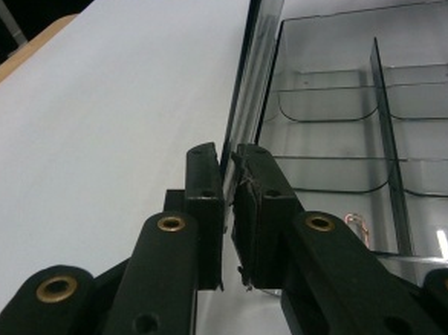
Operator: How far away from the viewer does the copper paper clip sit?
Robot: Around 16.0 cm.
